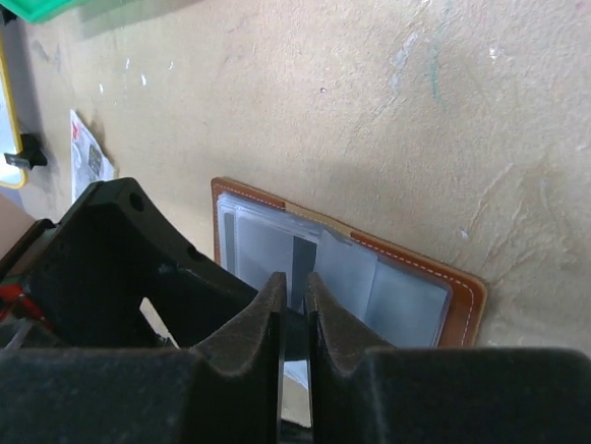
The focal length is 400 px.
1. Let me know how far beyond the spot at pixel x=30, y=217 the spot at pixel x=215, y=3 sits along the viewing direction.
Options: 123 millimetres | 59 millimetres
59 millimetres
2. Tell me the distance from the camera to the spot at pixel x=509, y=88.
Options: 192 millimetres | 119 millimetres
119 millimetres
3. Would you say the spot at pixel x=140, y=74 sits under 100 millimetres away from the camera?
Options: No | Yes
No
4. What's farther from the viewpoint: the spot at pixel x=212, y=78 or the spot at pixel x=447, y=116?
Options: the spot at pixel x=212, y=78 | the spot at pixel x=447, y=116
the spot at pixel x=212, y=78
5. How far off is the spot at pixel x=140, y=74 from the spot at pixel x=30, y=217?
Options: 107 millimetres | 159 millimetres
159 millimetres
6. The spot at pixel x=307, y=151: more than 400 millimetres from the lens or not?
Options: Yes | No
No
